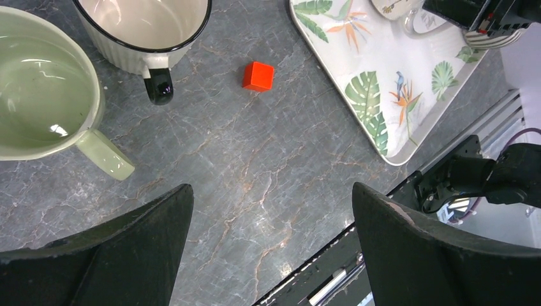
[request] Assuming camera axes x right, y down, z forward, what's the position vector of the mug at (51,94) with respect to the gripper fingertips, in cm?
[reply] (-18.9, -7.0, 8.4)
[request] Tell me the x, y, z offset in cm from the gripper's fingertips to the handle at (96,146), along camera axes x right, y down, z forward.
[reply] (-12.0, -2.3, 3.8)
